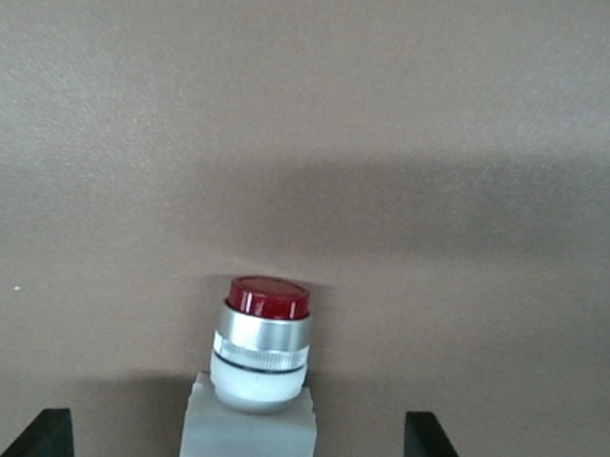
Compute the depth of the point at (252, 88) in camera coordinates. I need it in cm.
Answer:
approx. 17.0 cm
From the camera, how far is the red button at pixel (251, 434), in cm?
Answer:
approx. 15.5 cm
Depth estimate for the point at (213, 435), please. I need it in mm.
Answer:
approx. 155 mm
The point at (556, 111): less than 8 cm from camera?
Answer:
no
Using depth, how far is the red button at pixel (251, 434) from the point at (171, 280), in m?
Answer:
approx. 0.054 m
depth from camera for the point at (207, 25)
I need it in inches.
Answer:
approx. 6.6 in
